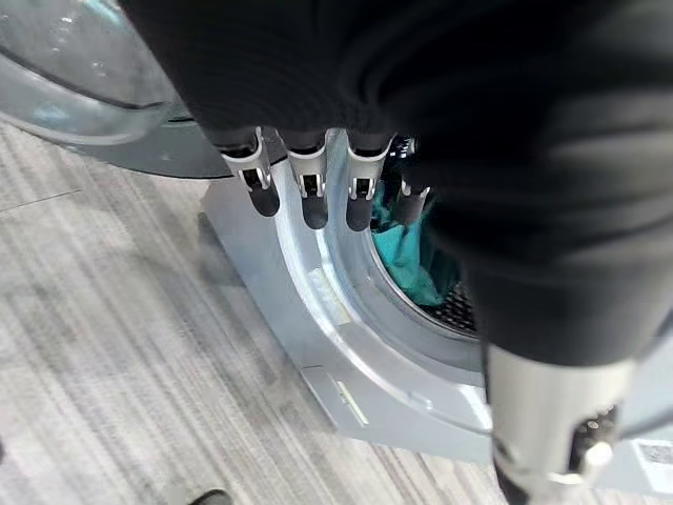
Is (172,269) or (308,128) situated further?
(172,269)

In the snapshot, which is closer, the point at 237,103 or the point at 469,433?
the point at 237,103

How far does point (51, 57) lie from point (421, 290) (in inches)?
18.28

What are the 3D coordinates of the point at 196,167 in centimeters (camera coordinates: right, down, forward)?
(-16.2, -11.4, 36.5)

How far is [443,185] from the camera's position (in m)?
0.063

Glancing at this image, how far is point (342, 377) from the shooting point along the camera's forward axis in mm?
518

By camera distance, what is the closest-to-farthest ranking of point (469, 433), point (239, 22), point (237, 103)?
point (239, 22) < point (237, 103) < point (469, 433)

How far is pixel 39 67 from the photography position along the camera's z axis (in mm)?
256

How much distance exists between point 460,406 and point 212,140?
0.398 meters

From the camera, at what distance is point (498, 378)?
0.077m

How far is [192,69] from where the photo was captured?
0.070 metres

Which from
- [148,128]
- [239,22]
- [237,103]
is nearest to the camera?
[239,22]

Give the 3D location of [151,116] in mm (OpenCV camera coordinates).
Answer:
(-176, -143, 306)

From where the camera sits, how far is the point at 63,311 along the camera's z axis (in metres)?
0.464

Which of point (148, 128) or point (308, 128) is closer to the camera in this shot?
point (308, 128)

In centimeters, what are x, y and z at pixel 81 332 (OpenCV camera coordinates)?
(-37.1, 8.8, 47.0)

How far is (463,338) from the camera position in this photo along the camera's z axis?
396 millimetres

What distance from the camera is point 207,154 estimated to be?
0.350 meters

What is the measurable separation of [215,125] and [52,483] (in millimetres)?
558

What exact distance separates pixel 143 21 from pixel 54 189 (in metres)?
0.587

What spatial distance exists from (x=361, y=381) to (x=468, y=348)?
6.97 inches

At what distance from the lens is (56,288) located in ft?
1.528

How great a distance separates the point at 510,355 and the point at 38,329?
1.922 ft
